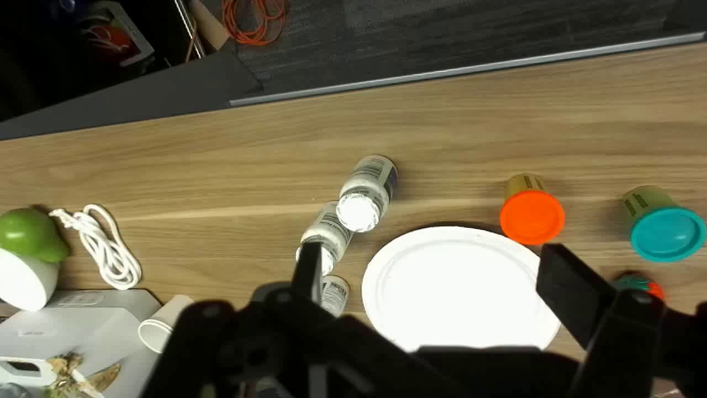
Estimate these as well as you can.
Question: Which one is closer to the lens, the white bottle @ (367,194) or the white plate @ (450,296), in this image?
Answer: Depth-wise, of the white bottle @ (367,194) and the white plate @ (450,296), the nearer is the white bottle.

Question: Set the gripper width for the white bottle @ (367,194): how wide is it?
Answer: The white bottle @ (367,194) has a width of 1.8 inches.

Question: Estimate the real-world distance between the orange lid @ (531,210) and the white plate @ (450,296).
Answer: The orange lid @ (531,210) and the white plate @ (450,296) are 6.7 inches apart.

